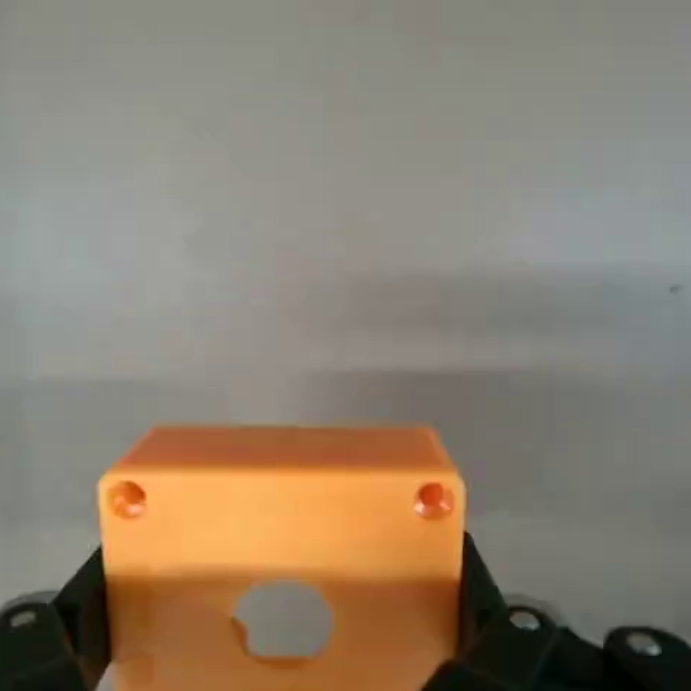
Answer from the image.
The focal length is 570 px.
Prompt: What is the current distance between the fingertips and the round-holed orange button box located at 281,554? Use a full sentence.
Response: The Euclidean distance from the gripper fingertips to the round-holed orange button box located at 281,554 is 4.0 centimeters.

